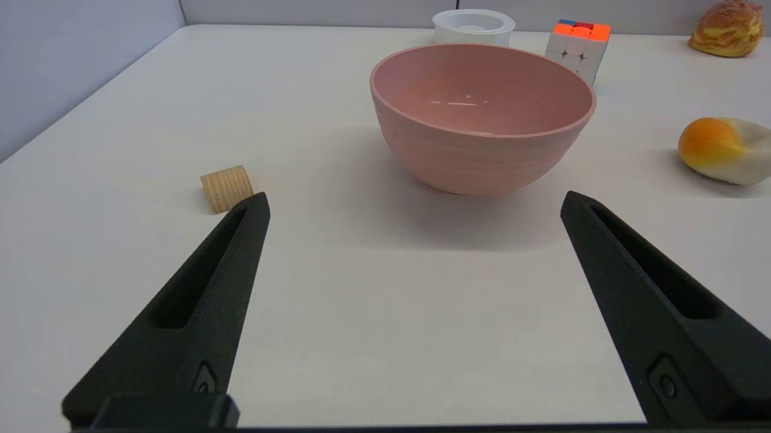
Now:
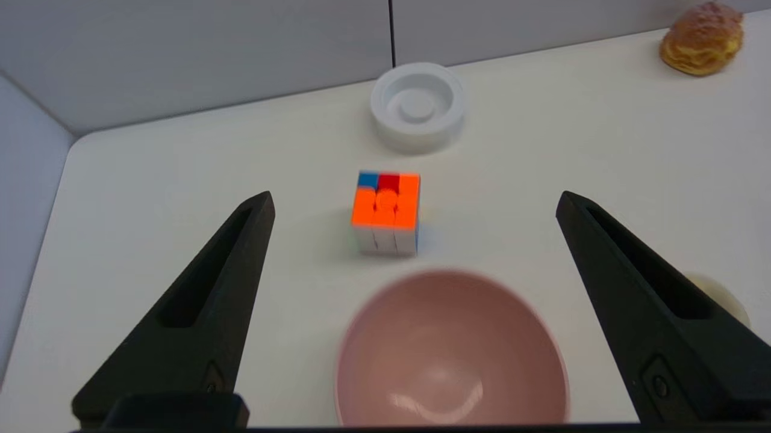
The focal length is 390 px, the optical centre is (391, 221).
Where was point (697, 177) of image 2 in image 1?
[725, 100]
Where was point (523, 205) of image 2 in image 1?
hidden
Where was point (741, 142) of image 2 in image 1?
[770, 89]
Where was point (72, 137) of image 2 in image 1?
[184, 23]
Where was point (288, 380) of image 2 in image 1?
[316, 146]
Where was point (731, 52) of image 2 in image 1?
[753, 35]
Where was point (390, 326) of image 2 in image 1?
[425, 96]
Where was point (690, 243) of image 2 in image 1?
hidden
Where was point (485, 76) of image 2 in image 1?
[531, 38]
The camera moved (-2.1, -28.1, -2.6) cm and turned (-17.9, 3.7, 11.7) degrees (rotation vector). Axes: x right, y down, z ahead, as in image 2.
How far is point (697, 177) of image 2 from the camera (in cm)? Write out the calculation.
Match in image 1: (725, 100)
Lens distortion: small
Corrected for the turn = (725, 100) rotated by (17.9, -3.7, -11.7) degrees = (694, -119)
Disparity in y = -119 - 177 = -296 px
Pixels from centre = -119 - 221 = -340 px
Depth = (focal length * move down - pixels from centre * move ahead) / disparity = (390 * (-28.1) - (-340) * (-2.6)) / (-296) = (-10959 - 884) / (-296) = -11843 / (-296) = 40.0 cm
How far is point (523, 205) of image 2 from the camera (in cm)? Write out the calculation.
Match in image 1: hidden, so can't triangulate
Depth: about 39.0 cm
